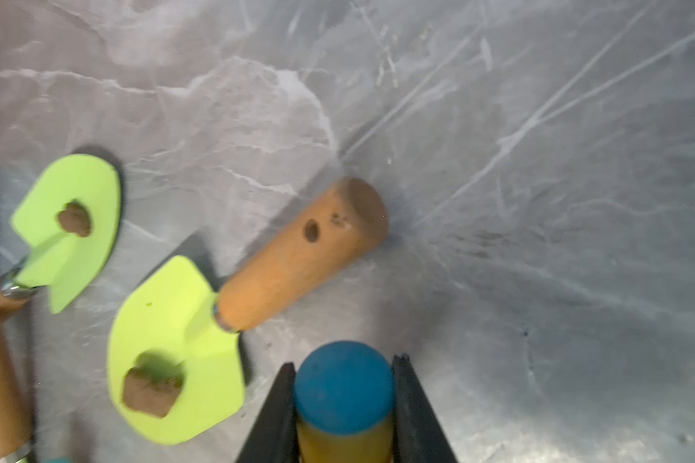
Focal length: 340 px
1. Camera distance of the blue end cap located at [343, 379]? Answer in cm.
7.6 centimetres.
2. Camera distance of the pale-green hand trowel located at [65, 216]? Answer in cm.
20.6 centimetres.
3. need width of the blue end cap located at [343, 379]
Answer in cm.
2.3 centimetres.
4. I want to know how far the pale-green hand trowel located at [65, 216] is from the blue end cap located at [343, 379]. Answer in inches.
8.5 inches.
